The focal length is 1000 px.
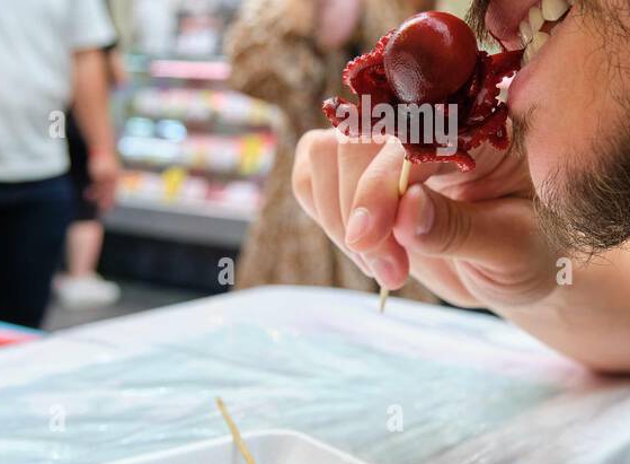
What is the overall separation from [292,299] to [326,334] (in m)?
0.24

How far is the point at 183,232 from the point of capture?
27.6ft

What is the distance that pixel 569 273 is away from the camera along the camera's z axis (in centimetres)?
159

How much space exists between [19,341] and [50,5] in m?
2.30

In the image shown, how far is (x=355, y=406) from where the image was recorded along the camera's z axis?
61.6 inches

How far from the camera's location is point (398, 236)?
1.33m

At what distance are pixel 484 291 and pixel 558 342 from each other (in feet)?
0.70

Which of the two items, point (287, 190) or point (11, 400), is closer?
point (11, 400)

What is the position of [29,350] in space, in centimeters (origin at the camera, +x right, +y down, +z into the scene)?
(-49, 20, 178)

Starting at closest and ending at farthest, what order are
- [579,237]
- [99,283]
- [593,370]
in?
[579,237], [593,370], [99,283]

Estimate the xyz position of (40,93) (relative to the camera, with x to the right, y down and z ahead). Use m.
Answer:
(-1.07, -0.54, 3.99)

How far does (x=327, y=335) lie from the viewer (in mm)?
1941

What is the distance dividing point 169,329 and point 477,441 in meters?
0.73

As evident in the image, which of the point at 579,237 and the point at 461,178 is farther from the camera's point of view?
the point at 461,178

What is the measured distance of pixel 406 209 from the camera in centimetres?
133

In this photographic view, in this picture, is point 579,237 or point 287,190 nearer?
point 579,237

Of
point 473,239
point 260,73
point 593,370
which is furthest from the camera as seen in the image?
point 260,73

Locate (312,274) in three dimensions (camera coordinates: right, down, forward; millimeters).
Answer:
(-4, 148, 3535)

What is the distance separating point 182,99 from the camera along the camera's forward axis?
8.79m

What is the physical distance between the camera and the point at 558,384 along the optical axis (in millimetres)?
1684

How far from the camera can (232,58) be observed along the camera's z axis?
349 centimetres

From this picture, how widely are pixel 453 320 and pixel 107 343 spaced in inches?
27.5

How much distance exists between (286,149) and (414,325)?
1.69 metres
